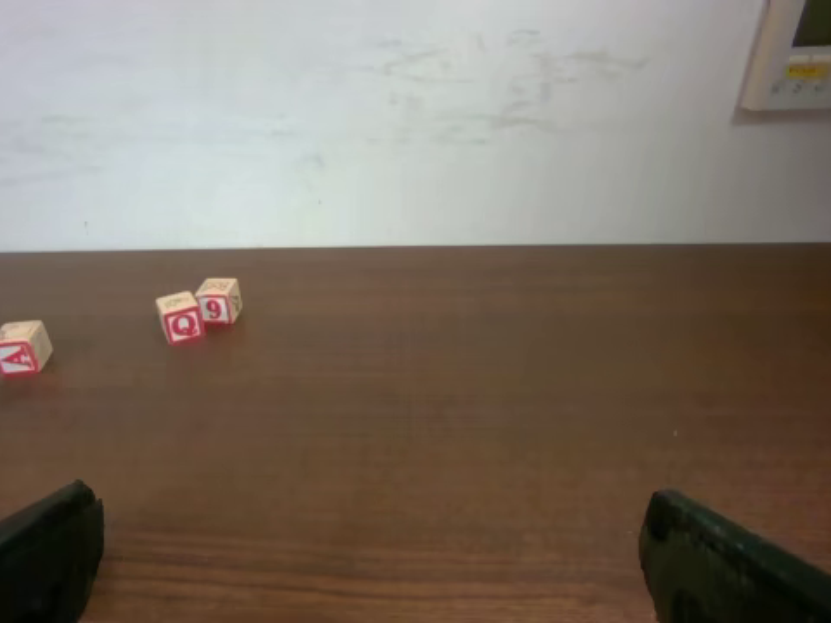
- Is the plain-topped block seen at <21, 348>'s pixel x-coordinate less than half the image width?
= yes
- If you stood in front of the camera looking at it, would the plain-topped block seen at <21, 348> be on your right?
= yes
